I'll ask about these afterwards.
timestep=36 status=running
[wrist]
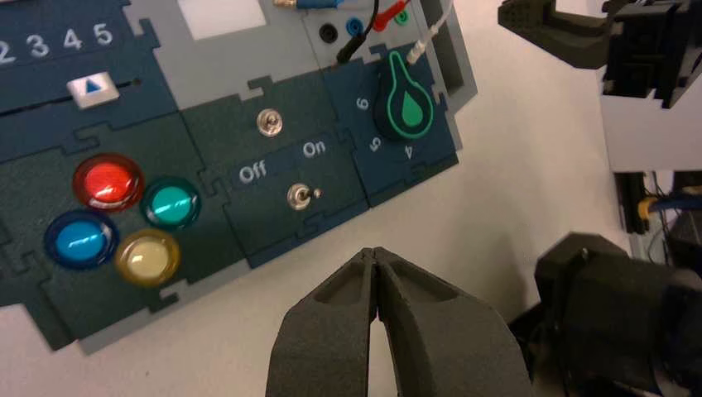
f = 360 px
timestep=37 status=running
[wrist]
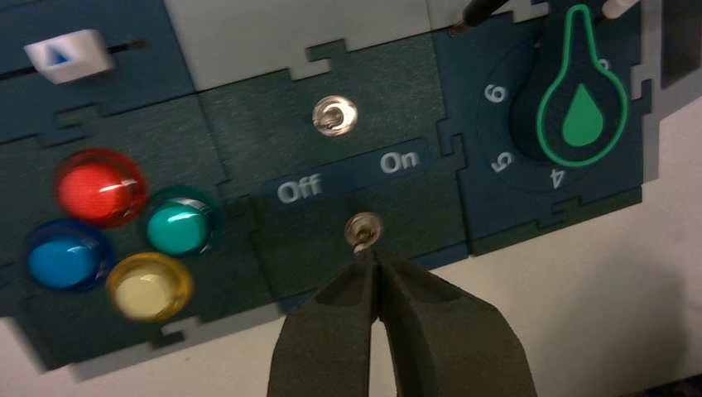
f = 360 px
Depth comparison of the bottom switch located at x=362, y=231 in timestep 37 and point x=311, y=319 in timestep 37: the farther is the bottom switch located at x=362, y=231 in timestep 37.
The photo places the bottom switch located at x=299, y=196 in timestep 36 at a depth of 25 cm.
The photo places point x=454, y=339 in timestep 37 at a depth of 7 cm.
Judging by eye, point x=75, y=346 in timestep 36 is 26 cm from the camera.
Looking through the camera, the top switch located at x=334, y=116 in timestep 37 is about 15 cm away.
